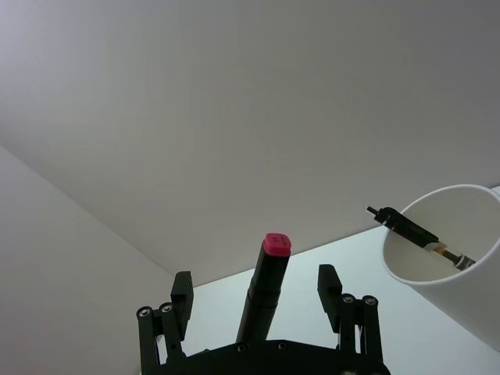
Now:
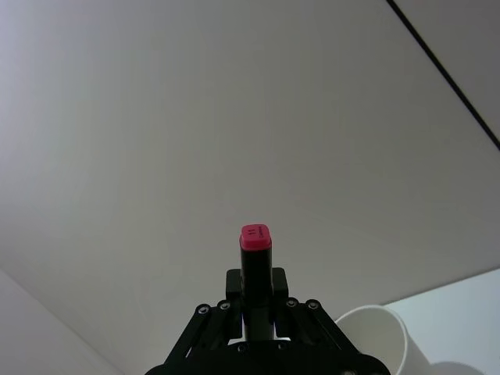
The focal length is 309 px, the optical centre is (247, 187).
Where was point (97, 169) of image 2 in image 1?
[130, 72]
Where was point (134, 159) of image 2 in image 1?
[168, 54]
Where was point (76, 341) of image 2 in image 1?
[135, 252]
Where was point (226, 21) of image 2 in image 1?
out of view
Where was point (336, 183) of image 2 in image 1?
[404, 53]
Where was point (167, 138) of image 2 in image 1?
[201, 21]
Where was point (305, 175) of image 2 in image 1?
[365, 46]
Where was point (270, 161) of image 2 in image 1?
[323, 33]
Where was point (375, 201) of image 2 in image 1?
[453, 71]
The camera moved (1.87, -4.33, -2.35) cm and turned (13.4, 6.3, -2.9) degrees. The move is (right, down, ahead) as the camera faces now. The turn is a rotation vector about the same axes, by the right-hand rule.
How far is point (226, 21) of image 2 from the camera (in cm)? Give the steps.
In image 1: out of view, so can't triangulate
Depth by eye ≈ 29.6 cm
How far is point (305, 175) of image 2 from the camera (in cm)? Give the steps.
In image 1: (365, 46)
Lens distortion: small
Corrected for the turn = (365, 46) rotated by (-13.4, -6.3, 2.9) degrees = (325, 134)
Parallax in y = 134 − 175 = -41 px
Pixels from centre = 134 − 187 = -53 px
Depth = (focal length × move down − pixels from centre × move ahead) / parallax = (309 × (-4.33) − (-53) × (-2.35)) / (-41) = (-1337.97 − 124.55) / (-41) = -1462.52 / (-41) = 35.7 cm
